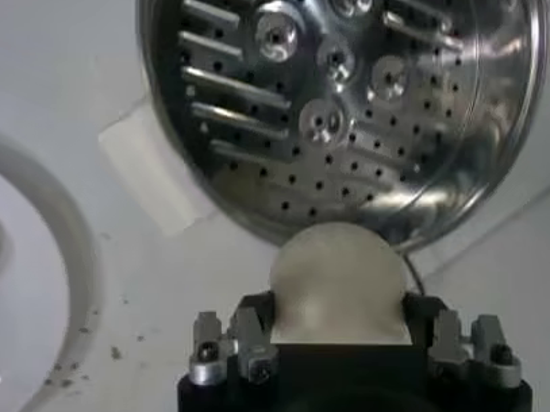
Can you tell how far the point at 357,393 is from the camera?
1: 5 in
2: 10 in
1
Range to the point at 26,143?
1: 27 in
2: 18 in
2
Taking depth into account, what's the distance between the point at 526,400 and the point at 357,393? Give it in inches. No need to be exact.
2 in
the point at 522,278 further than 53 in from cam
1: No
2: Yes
1
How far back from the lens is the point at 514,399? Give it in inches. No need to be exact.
5 in
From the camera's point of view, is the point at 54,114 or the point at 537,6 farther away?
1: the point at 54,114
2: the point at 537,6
1
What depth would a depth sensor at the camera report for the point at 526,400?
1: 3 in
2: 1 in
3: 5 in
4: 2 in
3
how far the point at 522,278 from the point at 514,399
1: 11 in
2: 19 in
2
